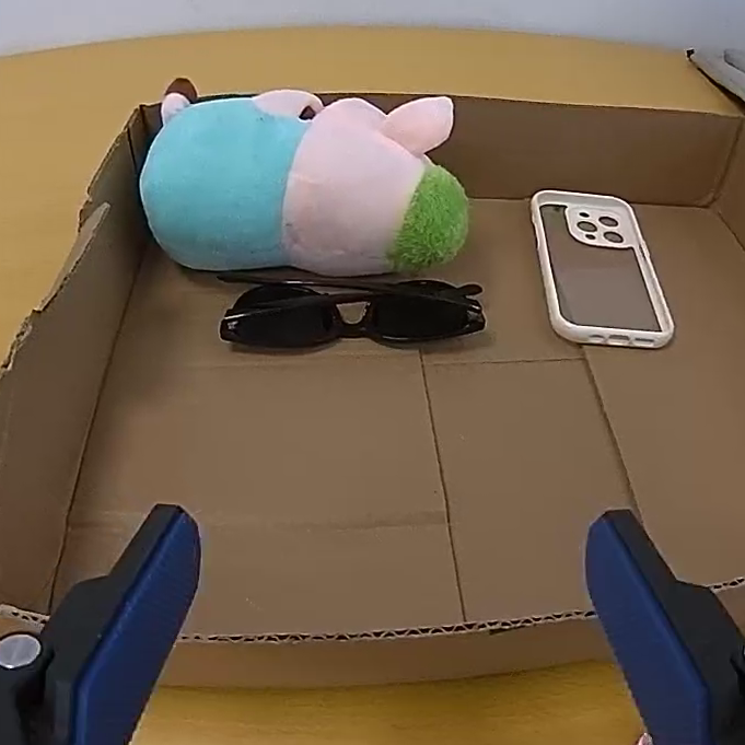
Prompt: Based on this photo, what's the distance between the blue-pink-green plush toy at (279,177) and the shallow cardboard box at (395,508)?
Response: Best guess: 179 millimetres.

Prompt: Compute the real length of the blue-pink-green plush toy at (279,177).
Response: Looks like 176 millimetres.

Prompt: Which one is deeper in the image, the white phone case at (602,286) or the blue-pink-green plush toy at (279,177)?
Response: The white phone case is farther.

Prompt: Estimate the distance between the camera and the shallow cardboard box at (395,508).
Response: 287 millimetres from the camera.

